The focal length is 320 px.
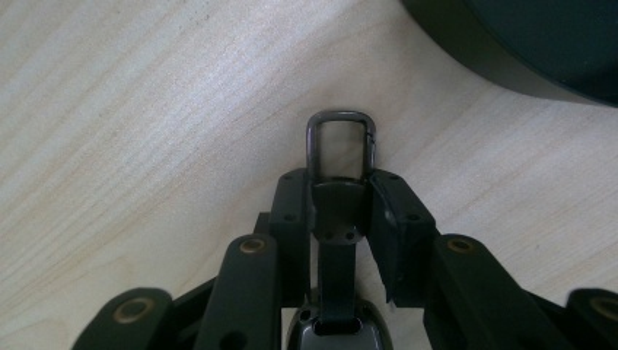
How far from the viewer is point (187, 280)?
119 mm

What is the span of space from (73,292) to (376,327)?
11.4cm

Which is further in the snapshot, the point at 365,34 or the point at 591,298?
the point at 365,34

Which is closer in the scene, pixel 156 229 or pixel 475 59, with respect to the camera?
pixel 475 59

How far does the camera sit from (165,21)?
0.091 meters

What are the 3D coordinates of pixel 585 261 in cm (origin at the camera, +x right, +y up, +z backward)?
(10.3, -3.2, -11.7)

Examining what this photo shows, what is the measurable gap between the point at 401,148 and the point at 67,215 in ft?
0.385

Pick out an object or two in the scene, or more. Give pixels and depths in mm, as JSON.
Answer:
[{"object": "key fob", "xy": [335, 219], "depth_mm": 87}]

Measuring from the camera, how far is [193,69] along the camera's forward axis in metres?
0.095

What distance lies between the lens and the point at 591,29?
0.092m

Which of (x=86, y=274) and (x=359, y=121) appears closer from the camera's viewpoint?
(x=359, y=121)

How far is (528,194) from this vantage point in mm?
108

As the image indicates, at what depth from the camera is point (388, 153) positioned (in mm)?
101

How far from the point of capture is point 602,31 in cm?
9.2

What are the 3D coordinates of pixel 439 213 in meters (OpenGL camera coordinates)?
(0.046, -0.013, -0.111)

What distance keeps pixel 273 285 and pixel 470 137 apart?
0.262 ft

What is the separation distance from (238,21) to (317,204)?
57mm

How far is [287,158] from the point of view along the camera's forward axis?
0.103 meters
